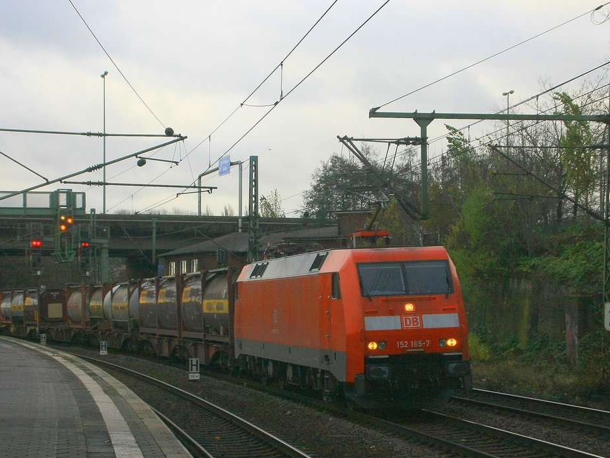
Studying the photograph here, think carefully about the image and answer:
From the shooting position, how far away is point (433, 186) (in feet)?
122

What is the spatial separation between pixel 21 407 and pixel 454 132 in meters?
24.0

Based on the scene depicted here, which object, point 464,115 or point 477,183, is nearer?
point 464,115

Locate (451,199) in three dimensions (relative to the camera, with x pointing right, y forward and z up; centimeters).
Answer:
(615, 3596, 125)

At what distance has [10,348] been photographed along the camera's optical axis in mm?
38650

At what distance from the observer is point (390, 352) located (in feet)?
45.5

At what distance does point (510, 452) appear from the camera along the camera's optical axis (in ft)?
36.7

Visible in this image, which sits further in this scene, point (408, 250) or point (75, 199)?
point (75, 199)

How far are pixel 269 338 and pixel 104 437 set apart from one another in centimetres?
794

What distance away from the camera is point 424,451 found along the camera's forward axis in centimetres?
1126

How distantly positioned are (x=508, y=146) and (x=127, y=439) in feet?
33.6

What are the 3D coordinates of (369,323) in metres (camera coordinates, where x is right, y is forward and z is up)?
(1.06, 13.93, -1.54)

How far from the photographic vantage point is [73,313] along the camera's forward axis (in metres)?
45.2

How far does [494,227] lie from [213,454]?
75.0ft

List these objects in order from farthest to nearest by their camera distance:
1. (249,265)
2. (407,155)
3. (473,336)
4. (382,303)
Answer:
1. (407,155)
2. (473,336)
3. (249,265)
4. (382,303)

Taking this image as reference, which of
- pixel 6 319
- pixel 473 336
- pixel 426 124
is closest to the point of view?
pixel 426 124

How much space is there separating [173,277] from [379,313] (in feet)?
54.5

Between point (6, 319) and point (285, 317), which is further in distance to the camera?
point (6, 319)

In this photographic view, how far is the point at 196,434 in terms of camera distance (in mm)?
13364

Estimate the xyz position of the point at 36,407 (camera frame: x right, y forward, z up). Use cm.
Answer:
(-469, 1469, -310)

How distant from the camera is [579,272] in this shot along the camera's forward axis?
28.2 m

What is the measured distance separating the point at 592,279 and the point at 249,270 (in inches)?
500

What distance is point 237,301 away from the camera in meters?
21.8
